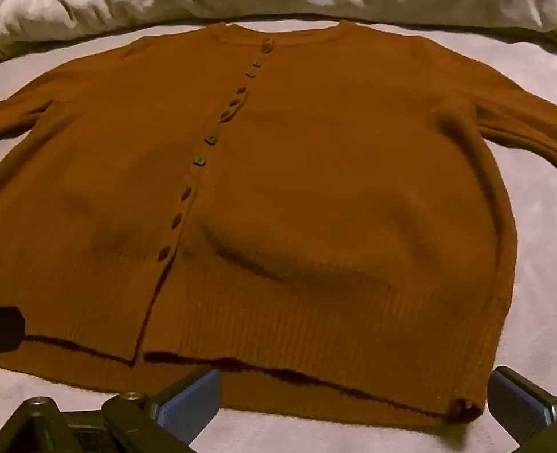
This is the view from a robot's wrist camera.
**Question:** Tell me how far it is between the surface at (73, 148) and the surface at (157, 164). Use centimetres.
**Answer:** 11.5cm

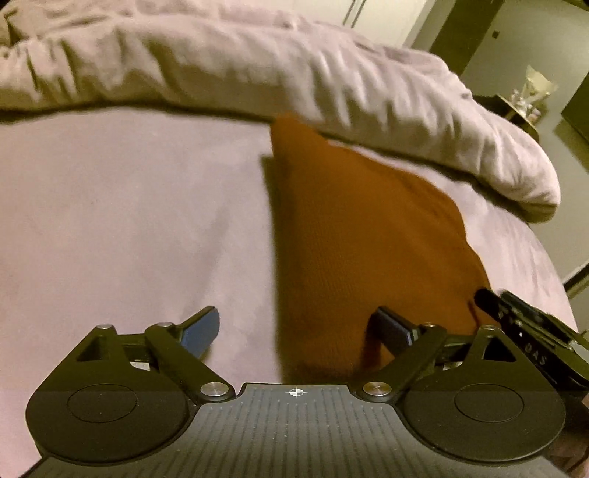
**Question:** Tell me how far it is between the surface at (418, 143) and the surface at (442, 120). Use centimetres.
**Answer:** 6.0cm

